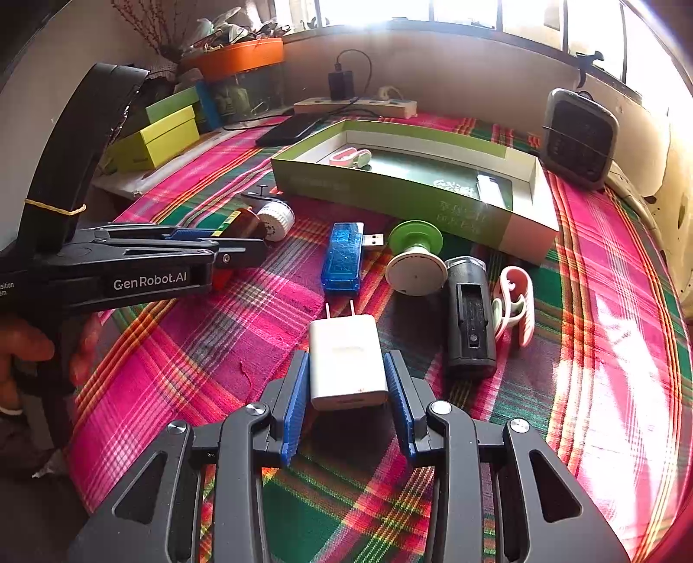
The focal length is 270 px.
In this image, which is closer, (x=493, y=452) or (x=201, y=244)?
(x=493, y=452)

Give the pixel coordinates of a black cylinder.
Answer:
(470, 316)

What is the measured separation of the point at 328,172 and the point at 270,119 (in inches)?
17.56

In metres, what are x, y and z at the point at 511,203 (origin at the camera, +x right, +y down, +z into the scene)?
(0.159, -0.083, 0.210)

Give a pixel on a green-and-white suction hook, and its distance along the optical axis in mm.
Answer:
(416, 260), 133 mm

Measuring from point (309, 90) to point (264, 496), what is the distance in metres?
0.771

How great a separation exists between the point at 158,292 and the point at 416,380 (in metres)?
0.106

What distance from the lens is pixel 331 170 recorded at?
0.197 metres

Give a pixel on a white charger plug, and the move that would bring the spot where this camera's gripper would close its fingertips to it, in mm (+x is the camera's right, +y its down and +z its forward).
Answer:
[347, 360], offset (0, -7, -17)

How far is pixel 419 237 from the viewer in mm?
151

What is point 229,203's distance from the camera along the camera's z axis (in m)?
0.248

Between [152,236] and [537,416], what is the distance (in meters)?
0.255

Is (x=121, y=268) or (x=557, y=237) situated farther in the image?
(x=557, y=237)

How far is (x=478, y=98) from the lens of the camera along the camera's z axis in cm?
38.8

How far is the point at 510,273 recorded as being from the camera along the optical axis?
137 mm

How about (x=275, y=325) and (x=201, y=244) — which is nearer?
(x=201, y=244)

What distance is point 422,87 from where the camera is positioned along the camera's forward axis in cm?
43.1

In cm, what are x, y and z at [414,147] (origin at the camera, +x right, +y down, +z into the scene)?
(8.4, -17.2, 28.0)

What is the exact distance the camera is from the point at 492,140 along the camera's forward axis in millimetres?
339

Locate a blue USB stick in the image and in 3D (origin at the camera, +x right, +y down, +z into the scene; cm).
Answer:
(342, 260), at (-0.1, -1.8, 15.8)

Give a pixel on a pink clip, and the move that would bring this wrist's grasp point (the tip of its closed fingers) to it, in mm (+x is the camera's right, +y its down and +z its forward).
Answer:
(516, 299), offset (100, -31, 4)

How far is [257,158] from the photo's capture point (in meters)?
0.326
